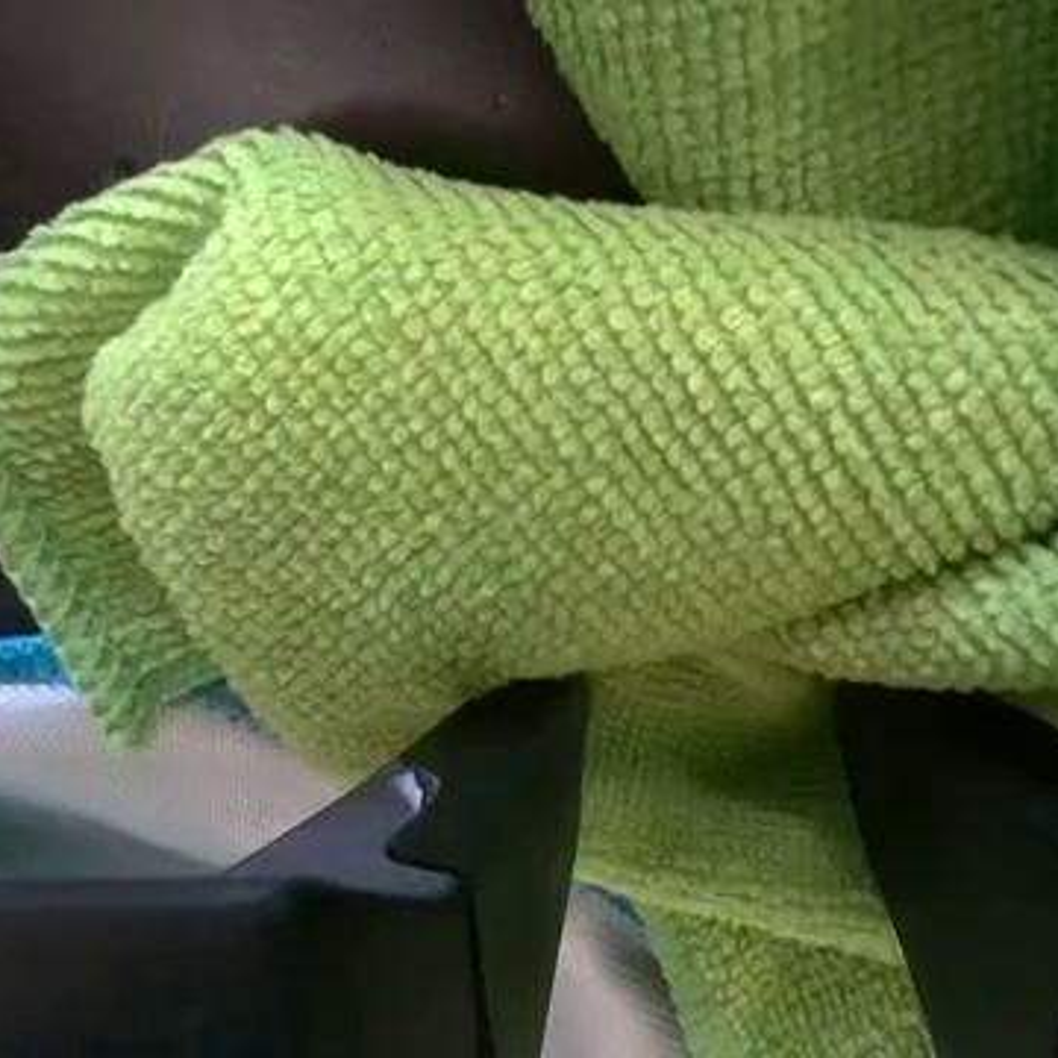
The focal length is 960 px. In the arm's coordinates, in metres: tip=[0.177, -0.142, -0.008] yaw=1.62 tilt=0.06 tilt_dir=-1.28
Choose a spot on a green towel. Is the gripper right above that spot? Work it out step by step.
Green towel: at (709, 706)
Going straight down, the gripper lands at: (735, 687)
Gap right in the image ≈ -0.004 m
Gap up in the image ≈ 0.005 m
Image right, in the arm's axes = (cos(yaw), sin(yaw)) = (cos(1.62), sin(1.62)) = (-0.049, 0.999)
Image up, in the arm's axes = (-sin(yaw), cos(yaw)) = (-0.999, -0.049)
Move = gap right × image right + gap up × image up = -0.004 × (-0.049, 0.999) + 0.005 × (-0.999, -0.049) = (-0.005, -0.004) m
New position = tip + move = (0.177, -0.142) + (-0.005, -0.004) = (0.172, -0.146) m
Length of the move = √((-0.005)² + (-0.004)²) = 0.006 m
Lined up (within 0.02 m)? 0.006 < 0.02, so yes
